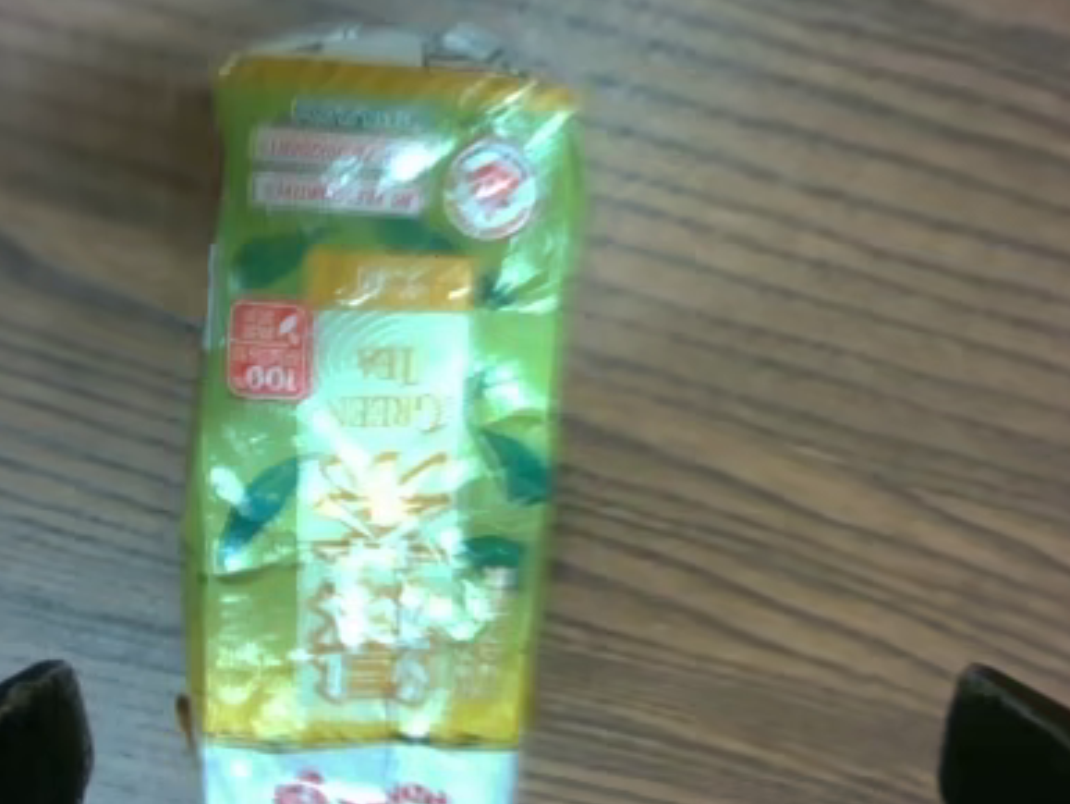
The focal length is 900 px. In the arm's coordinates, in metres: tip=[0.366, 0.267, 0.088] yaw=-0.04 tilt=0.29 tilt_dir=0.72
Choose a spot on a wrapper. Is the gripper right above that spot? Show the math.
Wrapper: at (397, 239)
Where the gripper would land: (449, 548)
Offset right in the image ≈ -0.007 m
Offset up in the image ≈ 0.047 m
Image right, in the arm's axes = (cos(yaw), sin(yaw)) = (cos(-0.04), sin(-0.04)) = (0.999, -0.040)
Image up, in the arm's axes = (-sin(yaw), cos(yaw)) = (0.040, 0.999)
Move = offset right * image right + offset up * image up = -0.007 * (0.999, -0.040) + 0.047 * (0.040, 0.999) = (-0.005, 0.047) m
New position = tip + move = (0.366, 0.267) + (-0.005, 0.047) = (0.361, 0.314) m
Distance to move = sqrt((-0.005)^2 + 0.047^2) = 0.047 m
Lined up (within 0.02 m)? 0.047 >= 0.02, so no
